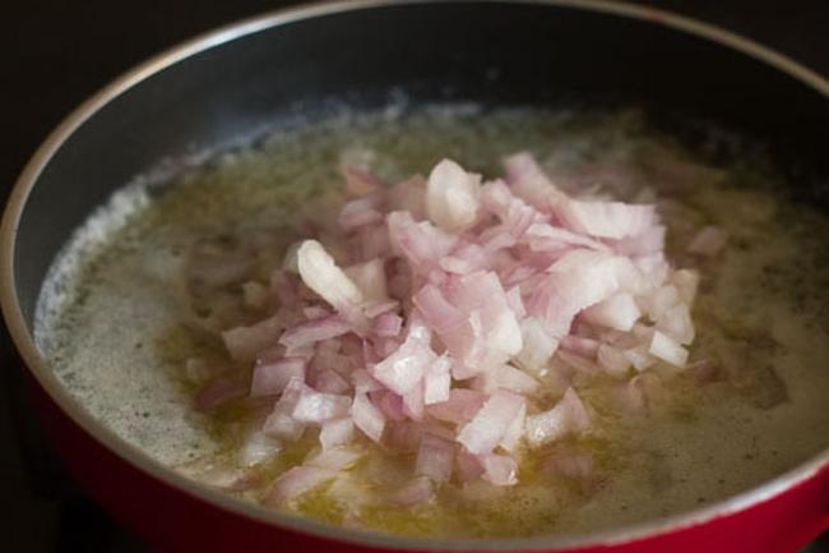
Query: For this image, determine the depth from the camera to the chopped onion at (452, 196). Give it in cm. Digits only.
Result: 43.5
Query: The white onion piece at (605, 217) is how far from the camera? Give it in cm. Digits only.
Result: 43.5
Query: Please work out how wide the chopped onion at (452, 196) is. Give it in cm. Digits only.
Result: 1.2
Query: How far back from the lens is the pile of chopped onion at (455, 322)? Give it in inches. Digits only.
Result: 15.9
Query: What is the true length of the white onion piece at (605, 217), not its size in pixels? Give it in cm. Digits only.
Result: 2.2
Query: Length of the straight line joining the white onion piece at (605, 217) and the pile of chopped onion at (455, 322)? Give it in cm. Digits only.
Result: 5.2
